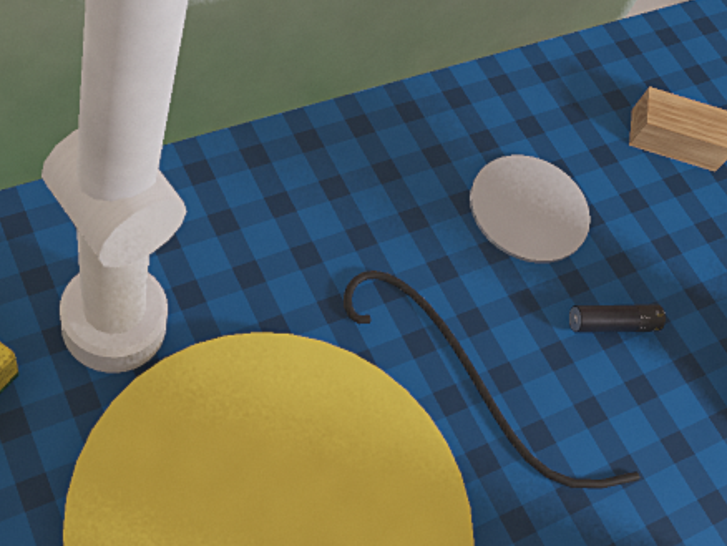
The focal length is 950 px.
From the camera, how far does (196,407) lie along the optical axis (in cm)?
63.7

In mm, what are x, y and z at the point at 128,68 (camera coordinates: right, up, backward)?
(-100, 87, -398)

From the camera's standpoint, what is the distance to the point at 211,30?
3.331 feet

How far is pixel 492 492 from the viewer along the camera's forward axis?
668mm

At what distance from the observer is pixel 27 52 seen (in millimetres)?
909

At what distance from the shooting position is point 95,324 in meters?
0.61

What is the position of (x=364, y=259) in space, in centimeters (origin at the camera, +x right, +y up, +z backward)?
(0.1, 1.0, -73.3)

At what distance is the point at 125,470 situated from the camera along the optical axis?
60.4cm

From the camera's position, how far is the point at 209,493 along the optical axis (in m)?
0.62

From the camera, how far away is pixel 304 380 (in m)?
0.66

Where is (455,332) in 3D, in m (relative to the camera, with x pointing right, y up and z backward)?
(0.069, -0.045, -0.721)

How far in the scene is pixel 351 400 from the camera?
2.176ft
